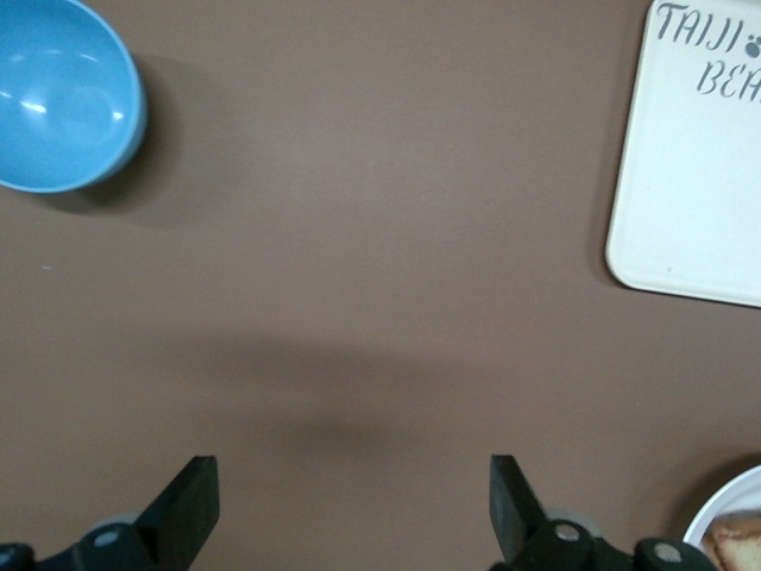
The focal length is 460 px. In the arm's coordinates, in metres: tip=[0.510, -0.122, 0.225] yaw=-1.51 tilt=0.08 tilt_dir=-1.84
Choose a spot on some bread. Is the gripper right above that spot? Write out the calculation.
Bread: at (733, 535)
Where the gripper would land: (351, 333)
Gap right in the picture ~ 0.325 m
Gap up in the picture ~ -0.181 m
Picture right, in the arm's axes = (cos(yaw), sin(yaw)) = (cos(-1.51), sin(-1.51)) = (0.061, -0.998)
Picture up, in the arm's axes = (-sin(yaw), cos(yaw)) = (0.998, 0.061)
Move = gap right * picture right + gap up * picture up = 0.325 * (0.061, -0.998) + (-0.181) * (0.998, 0.061) = (-0.161, -0.335) m
New position = tip + move = (0.510, -0.122) + (-0.161, -0.335) = (0.349, -0.457) m
Length of the move = sqrt((-0.161)**2 + (-0.335)**2) = 0.372 m
Lined up (within 0.02 m)? 0.372 >= 0.02, so no
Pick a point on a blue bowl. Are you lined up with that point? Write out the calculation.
Blue bowl: at (73, 95)
Where the gripper would land: (351, 333)
Gap right in the picture ~ -0.207 m
Gap up in the picture ~ 0.192 m
Picture right, in the arm's axes = (cos(yaw), sin(yaw)) = (cos(-1.51), sin(-1.51)) = (0.061, -0.998)
Picture up, in the arm's axes = (-sin(yaw), cos(yaw)) = (0.998, 0.061)
Move = gap right * picture right + gap up * picture up = -0.207 * (0.061, -0.998) + 0.192 * (0.998, 0.061) = (0.179, 0.218) m
New position = tip + move = (0.510, -0.122) + (0.179, 0.218) = (0.689, 0.096) m
Length of the move = sqrt(0.179**2 + 0.218**2) = 0.282 m
Lined up (within 0.02 m)? 0.282 >= 0.02, so no
